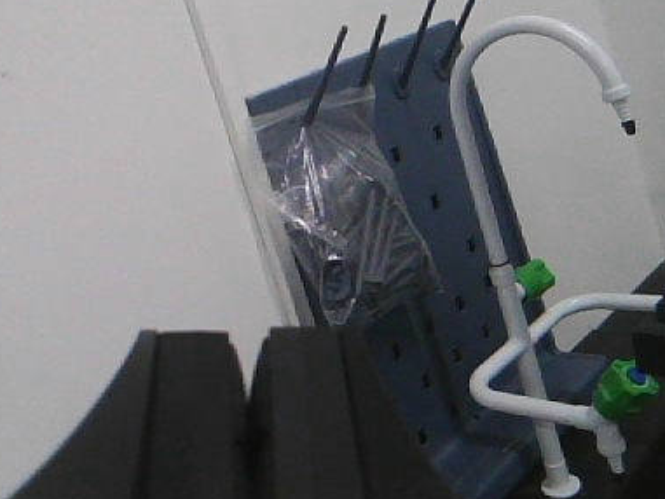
(1) Would you say the point at <189, 142> is behind the point at <582, 487>, depth-wise, from the camera's view?
[1] No [2] Yes
Solution: [1] No
(2) Which of the point at <636, 395> and the point at <604, 34> is at the greater distance from the camera?
[1] the point at <604, 34> [2] the point at <636, 395>
Solution: [1] the point at <604, 34>
(3) what's the real distance the point at <32, 346> to the point at <636, 395>
[1] 53cm [2] 34cm [3] 22cm [4] 14cm
Solution: [1] 53cm
(4) Is it the point at <472, 295> or the point at <32, 346> that's closer to the camera?
[1] the point at <472, 295> [2] the point at <32, 346>
Solution: [2] the point at <32, 346>
(5) What's the camera depth reading for the point at <143, 34>?
[1] 150cm [2] 461cm [3] 263cm [4] 85cm
Solution: [4] 85cm
